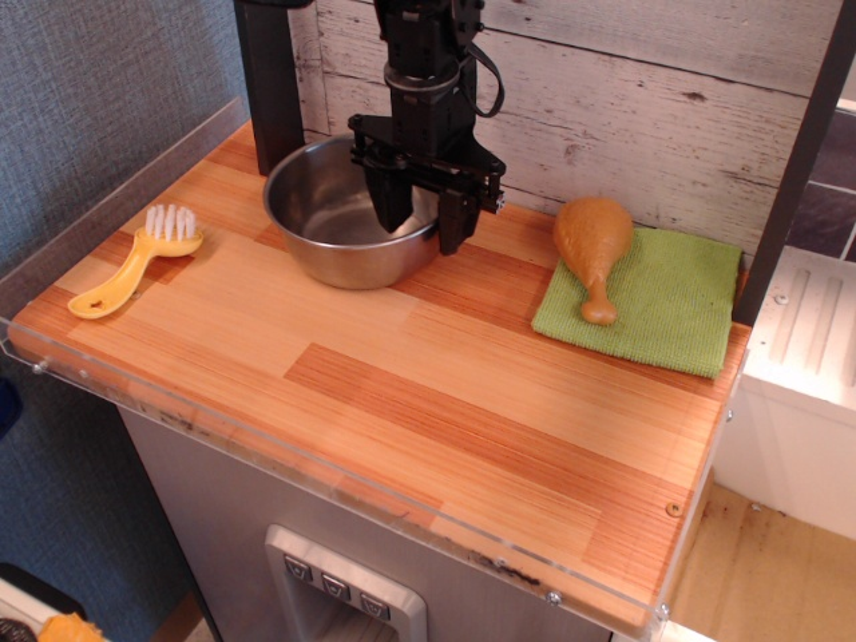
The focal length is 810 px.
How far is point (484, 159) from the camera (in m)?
0.445
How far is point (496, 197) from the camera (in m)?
0.451
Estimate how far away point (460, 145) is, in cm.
45.5
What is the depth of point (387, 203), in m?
0.490
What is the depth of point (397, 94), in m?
0.417
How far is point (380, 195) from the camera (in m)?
0.485
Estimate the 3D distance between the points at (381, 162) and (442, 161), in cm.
4.5
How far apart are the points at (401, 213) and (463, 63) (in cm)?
11.1
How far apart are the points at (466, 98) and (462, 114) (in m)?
0.009
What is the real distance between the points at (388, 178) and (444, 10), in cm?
11.1
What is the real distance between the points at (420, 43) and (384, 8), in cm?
2.7
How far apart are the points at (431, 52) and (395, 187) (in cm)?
10.6
